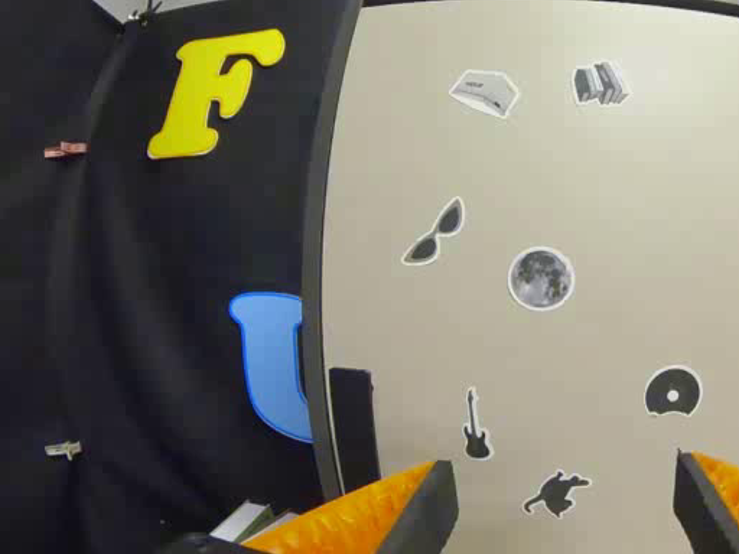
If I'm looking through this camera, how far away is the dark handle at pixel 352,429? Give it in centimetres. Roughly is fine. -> 33 cm.
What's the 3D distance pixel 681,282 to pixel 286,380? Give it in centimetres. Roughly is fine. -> 69 cm.
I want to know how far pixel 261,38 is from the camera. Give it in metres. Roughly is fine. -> 0.88 m.
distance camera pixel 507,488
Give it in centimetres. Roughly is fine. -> 31 cm.
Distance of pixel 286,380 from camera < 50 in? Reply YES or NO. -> YES.
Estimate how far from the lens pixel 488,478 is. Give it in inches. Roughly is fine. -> 12 in.
